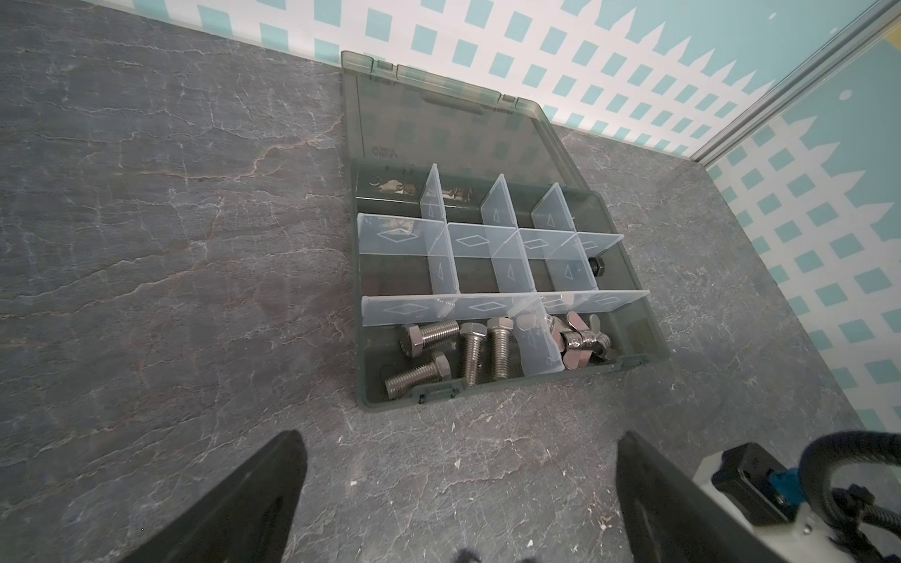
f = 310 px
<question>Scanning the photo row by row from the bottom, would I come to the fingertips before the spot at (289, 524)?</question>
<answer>No.</answer>
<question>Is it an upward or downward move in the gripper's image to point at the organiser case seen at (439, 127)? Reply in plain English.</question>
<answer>Go up.</answer>
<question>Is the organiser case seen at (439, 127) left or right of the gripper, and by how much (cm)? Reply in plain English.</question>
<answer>I'd say 1.7 centimetres left.</answer>
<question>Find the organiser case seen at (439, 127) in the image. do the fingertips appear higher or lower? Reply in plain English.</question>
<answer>In the image, the fingertips appear lower than the organiser case seen at (439, 127).</answer>
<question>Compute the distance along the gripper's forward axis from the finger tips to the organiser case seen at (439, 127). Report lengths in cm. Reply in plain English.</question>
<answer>About 38.6 centimetres.</answer>
